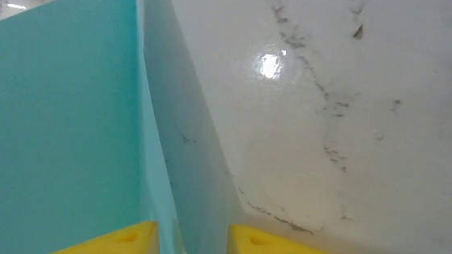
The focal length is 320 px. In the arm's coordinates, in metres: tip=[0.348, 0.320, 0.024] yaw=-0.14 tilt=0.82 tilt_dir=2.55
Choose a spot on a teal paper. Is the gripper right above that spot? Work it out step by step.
Teal paper: at (36, 131)
Spot straight below the gripper: (218, 226)
Offset right in the picture ≈ -0.048 m
Offset up in the picture ≈ 0.030 m
Picture right, in the arm's axes = (cos(yaw), sin(yaw)) = (cos(-0.14), sin(-0.14)) = (0.990, -0.140)
Picture up, in the arm's axes = (-sin(yaw), cos(yaw)) = (0.140, 0.990)
Move = offset right × picture right + offset up × picture up = -0.048 × (0.990, -0.140) + 0.030 × (0.140, 0.990) = (-0.043, 0.036) m
Target = tip + move = (0.348, 0.320) + (-0.043, 0.036) = (0.305, 0.356) m
Distance to move = √((-0.043)² + 0.036²) = 0.056 m
Lined up (within 0.02 m)? 0.056 ≥ 0.02, so no
